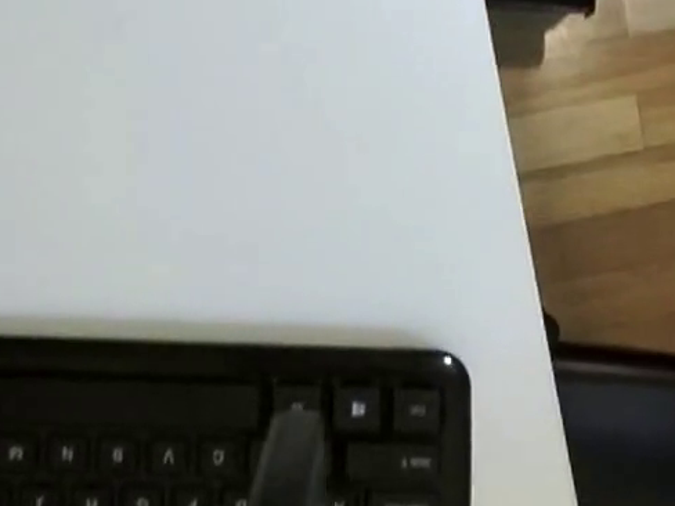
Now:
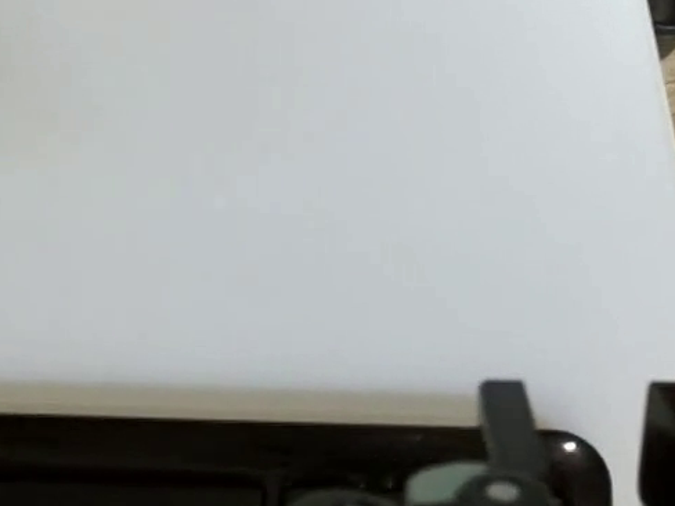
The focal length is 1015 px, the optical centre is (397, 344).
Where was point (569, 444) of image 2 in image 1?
[446, 359]
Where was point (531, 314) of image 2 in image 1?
[424, 278]
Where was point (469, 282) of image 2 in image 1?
[385, 258]
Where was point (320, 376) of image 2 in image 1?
[292, 316]
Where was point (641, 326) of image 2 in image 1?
[491, 286]
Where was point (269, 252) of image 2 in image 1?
[259, 238]
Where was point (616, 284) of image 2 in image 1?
[476, 260]
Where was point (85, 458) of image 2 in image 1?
[148, 367]
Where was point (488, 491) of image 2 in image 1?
on the gripper
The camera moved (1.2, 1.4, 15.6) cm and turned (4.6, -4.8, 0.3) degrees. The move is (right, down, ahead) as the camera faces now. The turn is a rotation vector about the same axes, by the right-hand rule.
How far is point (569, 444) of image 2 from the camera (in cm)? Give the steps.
In image 1: (446, 359)
Lens distortion: small
With the camera's turn undone = (446, 359) rotated by (-4.6, 4.8, -0.3) degrees = (533, 441)
Parallax in x = 533 - 569 = -36 px
Pixels from centre = 533 - 397 = 136 px
Depth = (focal length * move right - pixels from centre * move ahead) / parallax = (1015 * 1.2 - 136 * 15.6) / (-36) = (1218 - 2121.6) / (-36) = -903.6 / (-36) = 25.1 cm
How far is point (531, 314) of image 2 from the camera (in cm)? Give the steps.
In image 1: (424, 278)
Lens distortion: small
With the camera's turn undone = (424, 278) rotated by (-4.6, 4.8, -0.3) degrees = (509, 359)
Parallax in y = 359 - 314 = 45 px
Pixels from centre = 359 - 344 = 15 px
Depth = (focal length * move down - pixels from centre * move ahead) / parallax = (1015 * 1.4 - 15 * 15.6) / 45 = (1421 - 234) / 45 = 1187 / 45 = 26.4 cm
